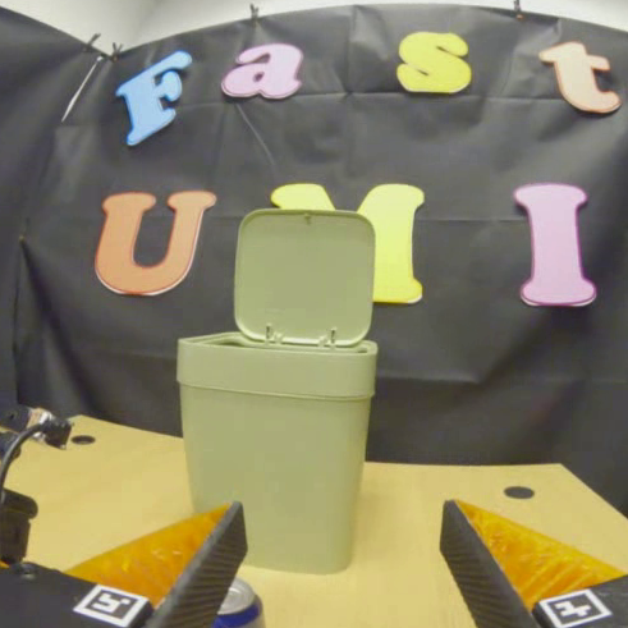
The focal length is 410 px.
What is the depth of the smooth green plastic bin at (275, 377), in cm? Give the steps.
Real size: about 18.3 cm
Opposite edges: (180, 387), (372, 393)
Size in pixels = sqrt((372 - 180)^2 + (393 - 387)^2) = 192 px
Distance = focal length * real size / size in pixels = 410 * 18.3 / 192 = 39.1 cm
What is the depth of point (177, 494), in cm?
56.2
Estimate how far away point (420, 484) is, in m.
0.704
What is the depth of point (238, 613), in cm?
20.4
